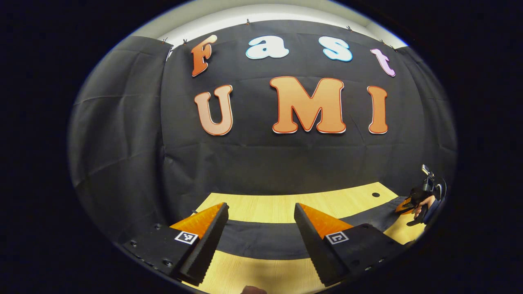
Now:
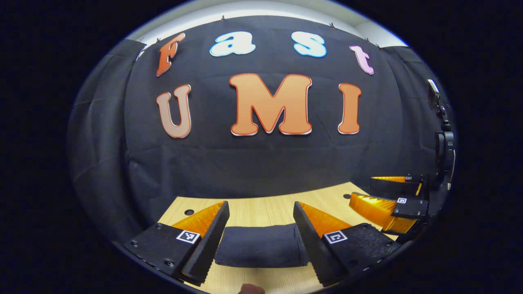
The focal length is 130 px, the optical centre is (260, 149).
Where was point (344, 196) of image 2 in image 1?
[373, 194]
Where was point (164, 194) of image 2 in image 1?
[197, 189]
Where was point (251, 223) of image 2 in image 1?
[283, 220]
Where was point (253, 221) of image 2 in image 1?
[285, 218]
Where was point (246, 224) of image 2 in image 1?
[278, 220]
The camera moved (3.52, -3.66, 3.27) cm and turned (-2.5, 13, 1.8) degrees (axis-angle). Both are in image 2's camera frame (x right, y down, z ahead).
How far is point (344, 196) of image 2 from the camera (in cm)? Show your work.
In image 1: (373, 194)
Lens distortion: too large to triangulate
Depth ~ 57.0 cm
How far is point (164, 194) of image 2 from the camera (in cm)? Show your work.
In image 1: (197, 189)
Lens distortion: too large to triangulate
Depth ~ 63.2 cm
